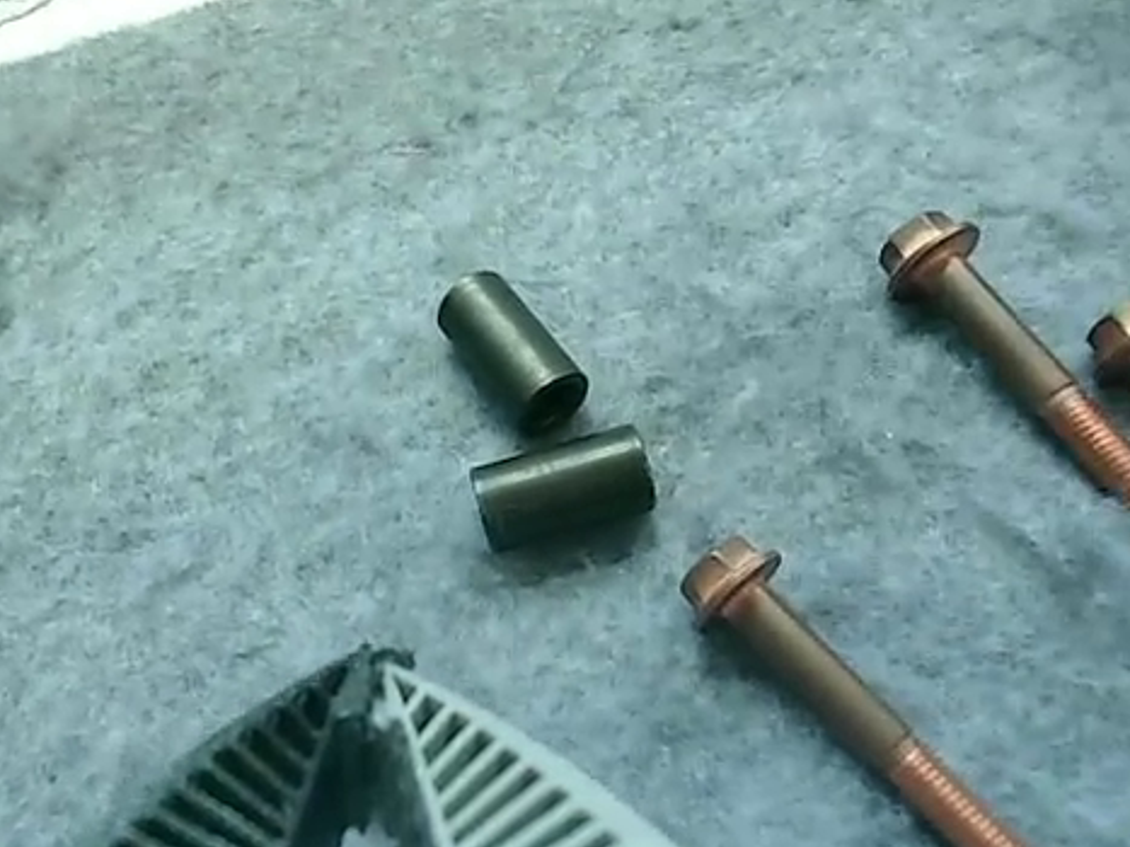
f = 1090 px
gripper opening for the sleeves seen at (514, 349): 18 mm
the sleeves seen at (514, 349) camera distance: 228 mm
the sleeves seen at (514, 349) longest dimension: 39 mm
